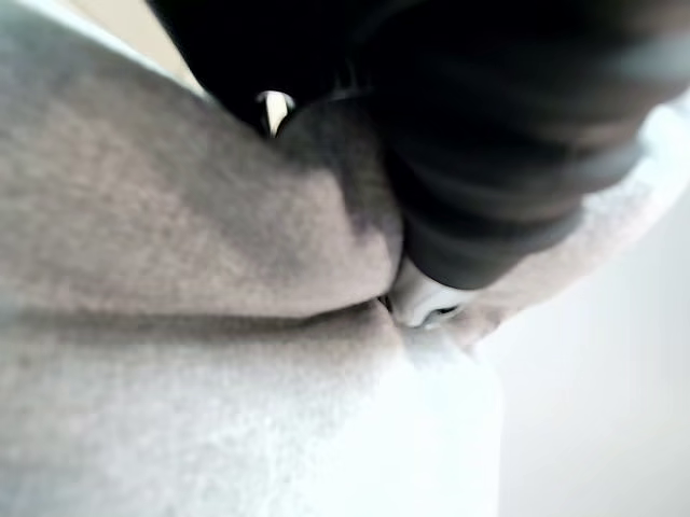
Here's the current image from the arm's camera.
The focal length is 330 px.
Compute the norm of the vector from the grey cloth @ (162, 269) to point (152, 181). 0.017 metres
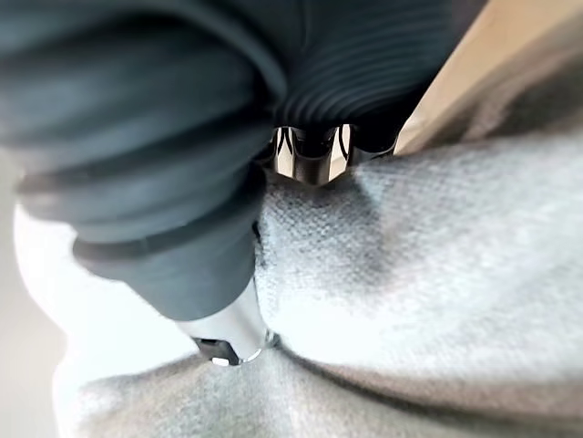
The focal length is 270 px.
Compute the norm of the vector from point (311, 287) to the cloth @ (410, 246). 0.029 metres
